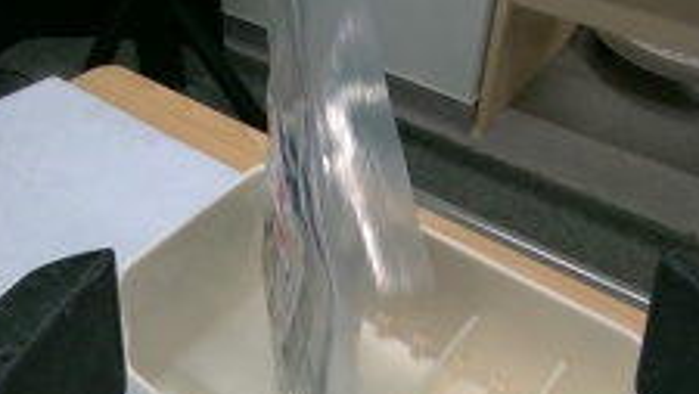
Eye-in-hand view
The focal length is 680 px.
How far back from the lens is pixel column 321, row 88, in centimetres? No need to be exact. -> 20 cm.
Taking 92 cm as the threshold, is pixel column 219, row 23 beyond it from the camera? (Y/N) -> Y.
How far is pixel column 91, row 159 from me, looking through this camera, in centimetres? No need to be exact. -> 53 cm.
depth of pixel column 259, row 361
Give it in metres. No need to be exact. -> 0.39 m.
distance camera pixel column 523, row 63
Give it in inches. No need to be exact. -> 66 in.
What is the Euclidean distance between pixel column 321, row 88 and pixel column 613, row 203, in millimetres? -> 1349 mm.
